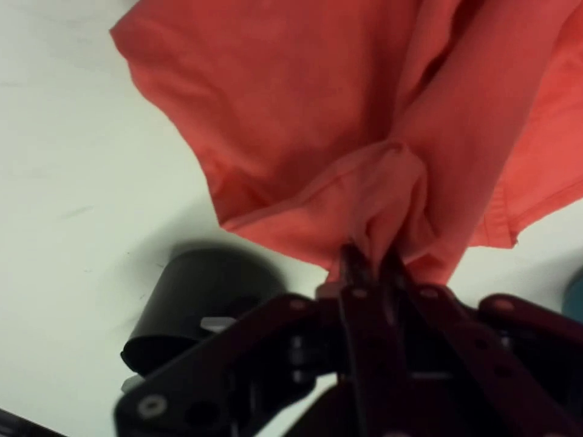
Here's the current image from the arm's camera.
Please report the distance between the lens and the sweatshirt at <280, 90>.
195 millimeters

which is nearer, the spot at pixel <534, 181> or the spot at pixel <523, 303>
the spot at pixel <523, 303>

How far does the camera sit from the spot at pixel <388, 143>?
176 millimeters

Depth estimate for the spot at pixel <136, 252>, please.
376 millimeters

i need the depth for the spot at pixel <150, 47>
199 millimeters

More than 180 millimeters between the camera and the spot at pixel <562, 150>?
yes

